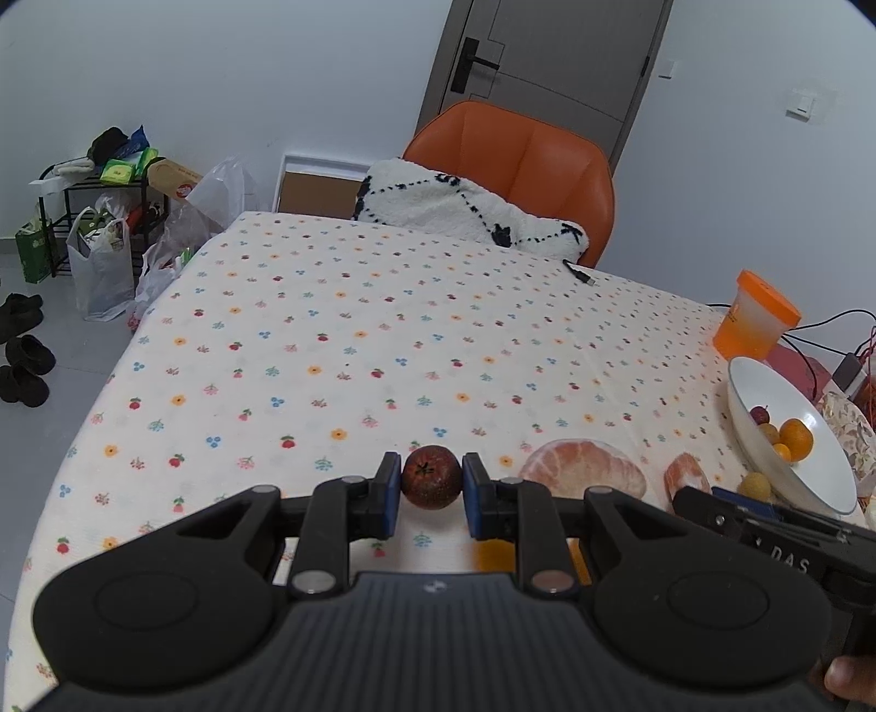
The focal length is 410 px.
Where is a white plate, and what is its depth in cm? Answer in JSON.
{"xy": [759, 384], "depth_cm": 32.9}
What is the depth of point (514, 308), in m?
0.344
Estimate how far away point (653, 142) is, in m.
1.253
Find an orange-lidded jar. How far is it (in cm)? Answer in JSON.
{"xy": [761, 315], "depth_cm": 35.6}
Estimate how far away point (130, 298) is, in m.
1.189
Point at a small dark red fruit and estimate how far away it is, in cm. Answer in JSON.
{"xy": [433, 473], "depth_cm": 13.9}
